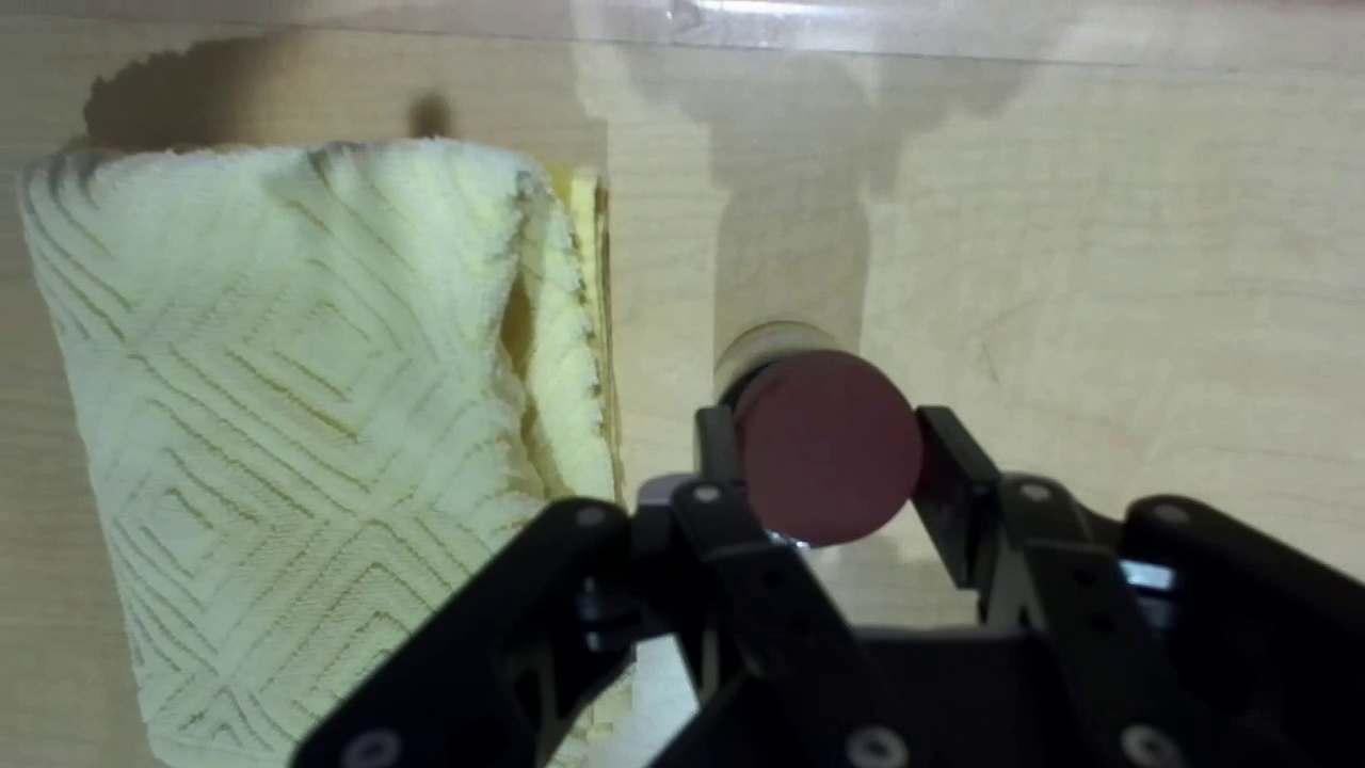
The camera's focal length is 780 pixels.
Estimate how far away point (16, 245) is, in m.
0.258
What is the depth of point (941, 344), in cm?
25.2
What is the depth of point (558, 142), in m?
0.243
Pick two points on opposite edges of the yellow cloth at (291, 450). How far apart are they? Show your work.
Physical size ≈ 15.5 cm
Edges: (90, 463), (610, 431)
Apparent size = √((610 - 90)² + (463 - 431)²) = 521 px
